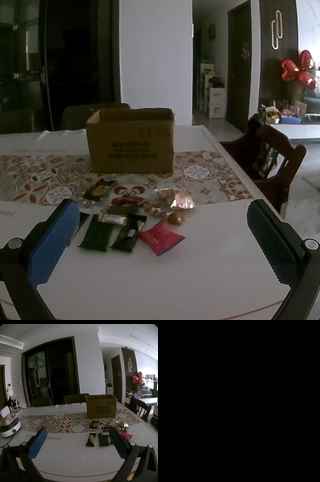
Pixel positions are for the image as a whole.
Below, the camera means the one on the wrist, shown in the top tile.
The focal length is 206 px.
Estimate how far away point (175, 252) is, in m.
0.308
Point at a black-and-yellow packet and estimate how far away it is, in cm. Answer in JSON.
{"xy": [99, 188], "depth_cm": 46.6}
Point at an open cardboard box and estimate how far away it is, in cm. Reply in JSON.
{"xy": [132, 141], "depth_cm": 52.0}
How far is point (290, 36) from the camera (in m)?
2.199
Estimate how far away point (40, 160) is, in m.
0.625
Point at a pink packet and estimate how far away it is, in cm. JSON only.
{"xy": [162, 238], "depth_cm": 31.0}
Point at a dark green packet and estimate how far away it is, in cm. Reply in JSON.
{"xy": [97, 231], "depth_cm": 33.5}
